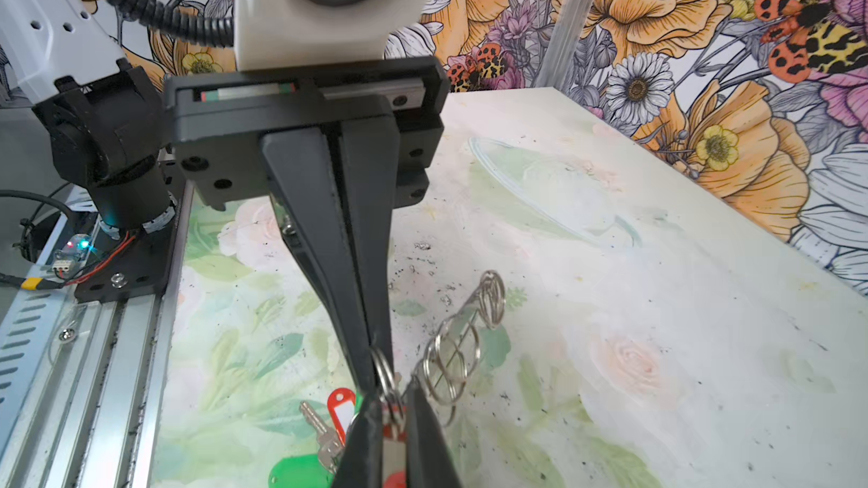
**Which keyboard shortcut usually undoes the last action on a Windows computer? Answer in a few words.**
Ctrl + Z

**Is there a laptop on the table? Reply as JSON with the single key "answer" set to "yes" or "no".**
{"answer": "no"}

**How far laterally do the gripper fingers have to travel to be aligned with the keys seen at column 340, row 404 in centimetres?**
Left 3.6 centimetres.

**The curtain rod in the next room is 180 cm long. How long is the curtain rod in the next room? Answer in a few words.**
180 cm

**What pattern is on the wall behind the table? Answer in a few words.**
Large, colourful flowers

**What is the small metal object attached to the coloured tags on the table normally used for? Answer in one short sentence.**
It is a key, used to open and close locks.

